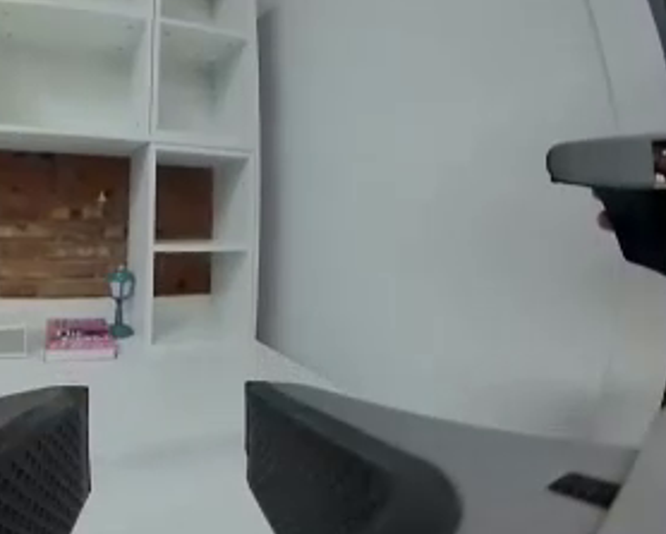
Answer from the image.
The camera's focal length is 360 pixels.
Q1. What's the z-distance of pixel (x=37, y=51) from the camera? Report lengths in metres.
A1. 0.639

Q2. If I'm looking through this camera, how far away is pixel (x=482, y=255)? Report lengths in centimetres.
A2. 74.7

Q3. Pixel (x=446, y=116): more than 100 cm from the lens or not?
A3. No

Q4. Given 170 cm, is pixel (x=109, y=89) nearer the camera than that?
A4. Yes

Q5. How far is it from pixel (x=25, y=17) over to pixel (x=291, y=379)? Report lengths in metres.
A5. 1.049

